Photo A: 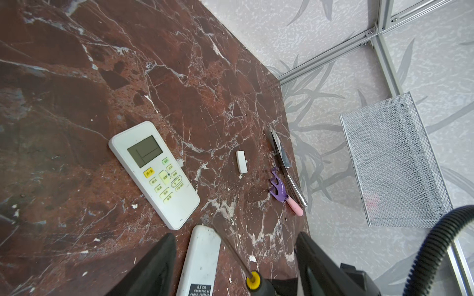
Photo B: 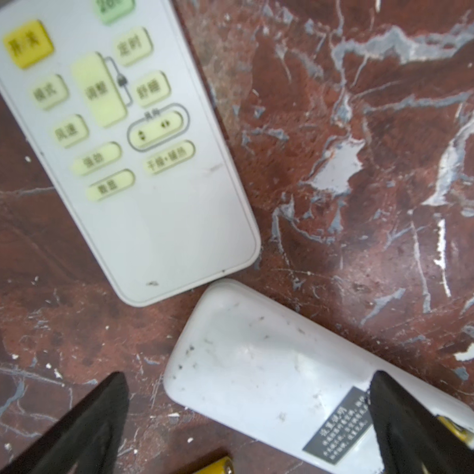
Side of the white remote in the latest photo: left.
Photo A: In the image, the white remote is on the left.
